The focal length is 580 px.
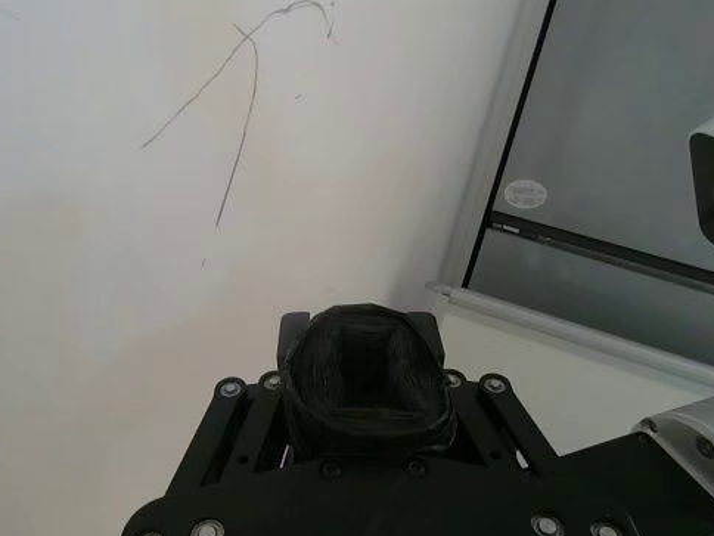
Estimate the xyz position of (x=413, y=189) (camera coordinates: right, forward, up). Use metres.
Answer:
(0.068, 0.702, 0.093)

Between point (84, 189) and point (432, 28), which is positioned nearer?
point (84, 189)

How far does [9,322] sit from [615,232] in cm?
93.3

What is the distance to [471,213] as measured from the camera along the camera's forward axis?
989 millimetres

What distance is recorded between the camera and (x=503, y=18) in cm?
84.2

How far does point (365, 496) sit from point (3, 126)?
7.09 inches

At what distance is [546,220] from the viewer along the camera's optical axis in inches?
39.11

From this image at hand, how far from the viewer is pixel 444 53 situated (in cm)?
63.4

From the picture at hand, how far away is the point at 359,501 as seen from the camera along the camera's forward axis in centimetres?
11.3

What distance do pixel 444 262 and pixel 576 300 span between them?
9.35 inches

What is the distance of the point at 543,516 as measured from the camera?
0.109 metres

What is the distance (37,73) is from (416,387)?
0.571ft

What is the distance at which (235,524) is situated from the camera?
0.106m

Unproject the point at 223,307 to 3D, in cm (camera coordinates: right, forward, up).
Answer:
(-9.0, 39.1, -2.7)

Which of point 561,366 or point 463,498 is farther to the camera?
point 561,366

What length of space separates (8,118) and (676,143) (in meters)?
0.961

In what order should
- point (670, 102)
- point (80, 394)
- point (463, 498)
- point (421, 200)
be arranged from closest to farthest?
point (463, 498)
point (80, 394)
point (421, 200)
point (670, 102)

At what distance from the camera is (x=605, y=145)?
94.8 cm

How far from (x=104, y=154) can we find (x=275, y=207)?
0.165 meters

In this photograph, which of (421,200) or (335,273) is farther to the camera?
(421,200)

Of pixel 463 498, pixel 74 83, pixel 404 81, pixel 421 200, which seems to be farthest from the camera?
pixel 421 200

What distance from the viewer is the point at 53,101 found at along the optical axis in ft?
0.705

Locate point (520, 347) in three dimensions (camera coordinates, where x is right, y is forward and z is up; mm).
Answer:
(242, 869, -119)
